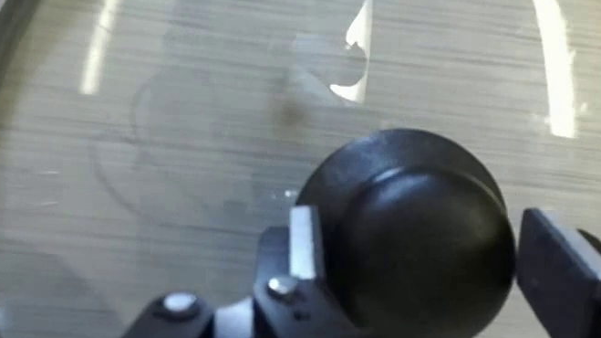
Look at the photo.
1. Please tell me the depth of the spot at (x=280, y=63) as seen from the camera.
Close to 20 centimetres.
2. the depth at the spot at (x=582, y=299)?
Depth: 13 centimetres.
3. Is there a dark knob in this image?
yes
